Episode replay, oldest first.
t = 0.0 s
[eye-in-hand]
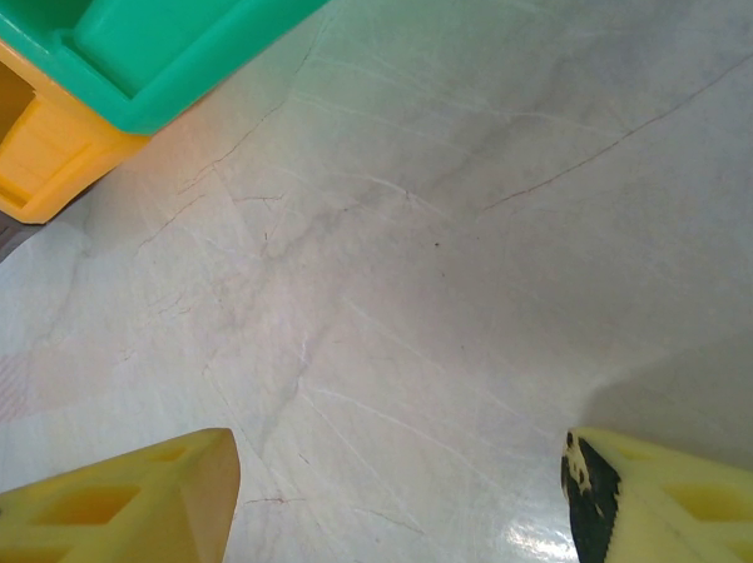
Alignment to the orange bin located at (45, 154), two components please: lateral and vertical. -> 12 cm left, then 3 cm up
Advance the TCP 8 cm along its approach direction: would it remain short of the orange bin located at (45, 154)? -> yes
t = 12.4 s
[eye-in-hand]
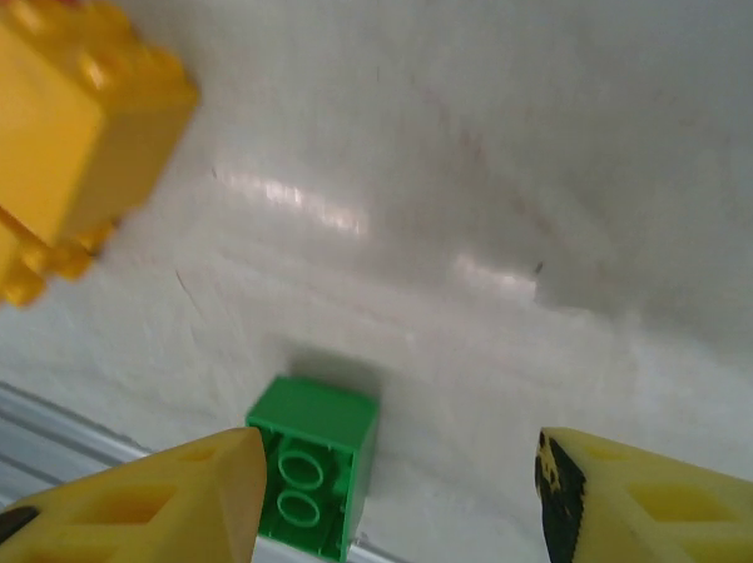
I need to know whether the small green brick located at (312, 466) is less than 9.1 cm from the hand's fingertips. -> yes
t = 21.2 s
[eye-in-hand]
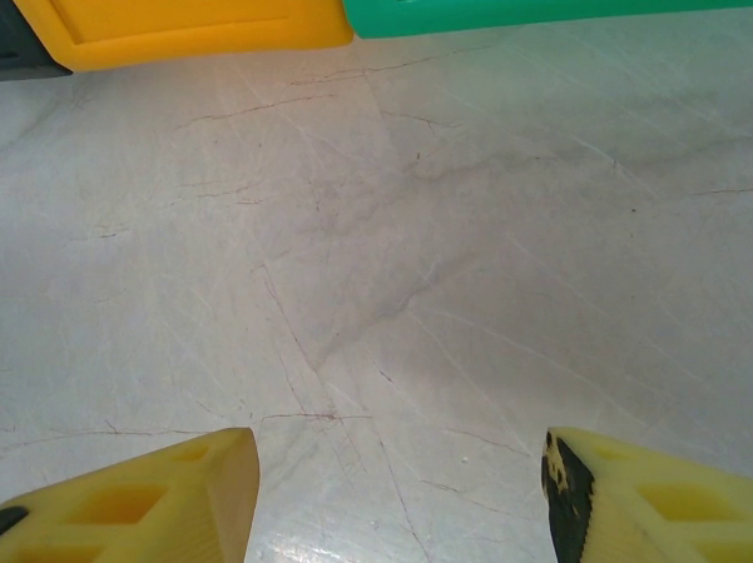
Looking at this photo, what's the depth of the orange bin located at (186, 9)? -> ~16 cm
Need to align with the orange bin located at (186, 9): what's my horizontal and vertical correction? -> 7 cm left, then 8 cm up
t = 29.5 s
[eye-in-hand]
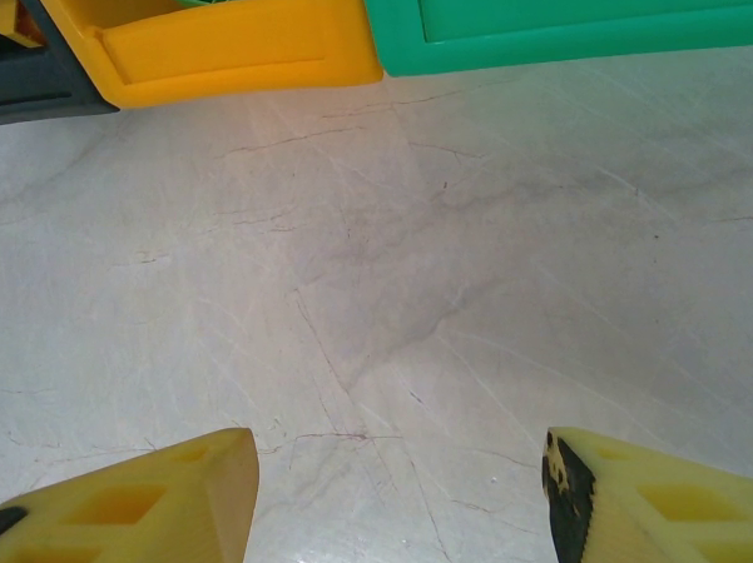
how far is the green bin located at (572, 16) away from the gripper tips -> ~11 cm
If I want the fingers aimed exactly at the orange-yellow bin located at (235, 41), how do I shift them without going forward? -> 6 cm left, then 7 cm up
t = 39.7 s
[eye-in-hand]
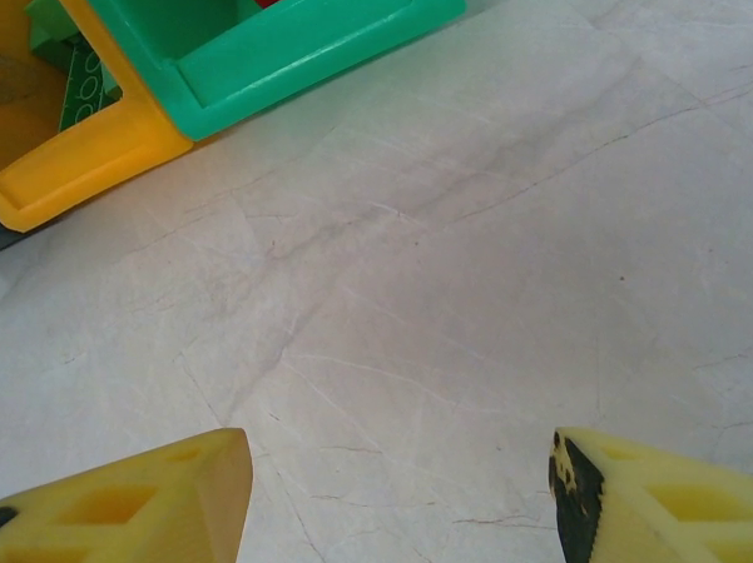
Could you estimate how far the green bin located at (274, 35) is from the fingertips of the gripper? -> ~14 cm
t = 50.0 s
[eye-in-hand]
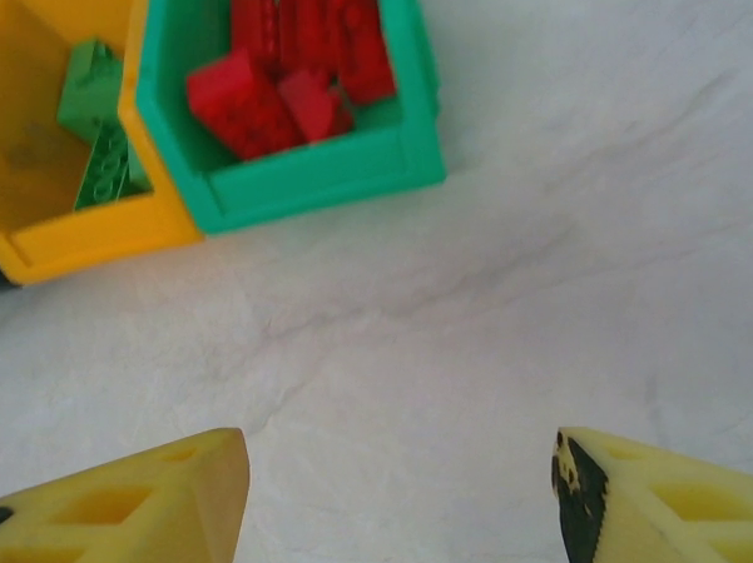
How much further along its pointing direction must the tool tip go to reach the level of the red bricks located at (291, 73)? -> ~22 cm
